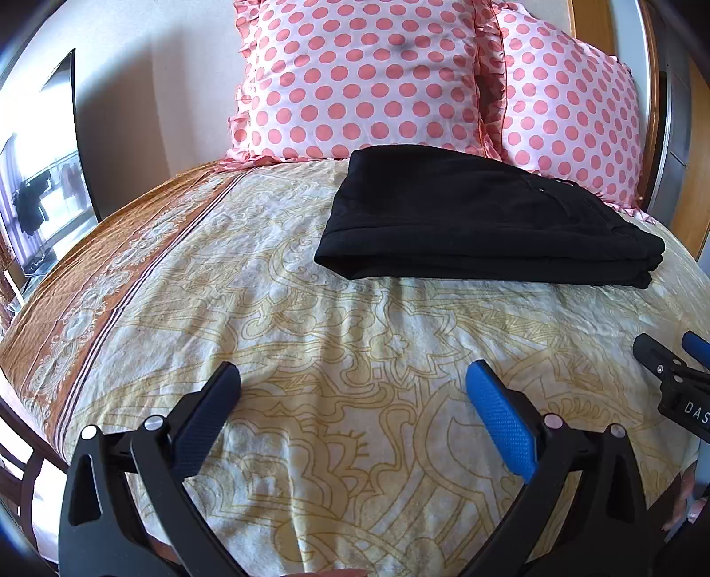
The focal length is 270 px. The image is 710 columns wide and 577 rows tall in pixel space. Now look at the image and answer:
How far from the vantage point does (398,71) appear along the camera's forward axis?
338mm

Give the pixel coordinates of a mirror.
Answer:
(40, 177)

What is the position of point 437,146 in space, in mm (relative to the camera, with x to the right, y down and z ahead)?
(137, -238, 393)

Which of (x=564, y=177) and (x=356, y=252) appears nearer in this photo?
(x=356, y=252)

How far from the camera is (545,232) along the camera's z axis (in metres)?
0.154

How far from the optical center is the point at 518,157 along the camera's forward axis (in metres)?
0.392

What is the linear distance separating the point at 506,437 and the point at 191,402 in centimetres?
10.8

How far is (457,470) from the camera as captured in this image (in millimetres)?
82

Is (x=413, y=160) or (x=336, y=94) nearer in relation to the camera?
(x=413, y=160)

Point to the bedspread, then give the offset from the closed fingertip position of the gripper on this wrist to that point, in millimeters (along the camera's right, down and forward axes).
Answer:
(310, 337), offset (-22, -10, 6)

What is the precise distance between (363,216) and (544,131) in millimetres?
434

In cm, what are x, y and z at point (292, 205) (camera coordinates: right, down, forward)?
(-6.4, -8.7, 27.0)

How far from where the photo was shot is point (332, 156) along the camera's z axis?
426 mm

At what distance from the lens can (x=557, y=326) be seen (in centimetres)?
13.4

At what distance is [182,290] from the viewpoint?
6.54 inches

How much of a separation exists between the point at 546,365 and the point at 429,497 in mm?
91

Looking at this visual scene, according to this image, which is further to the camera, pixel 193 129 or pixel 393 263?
pixel 193 129

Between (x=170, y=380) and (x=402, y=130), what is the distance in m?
0.444

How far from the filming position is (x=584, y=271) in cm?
15.4
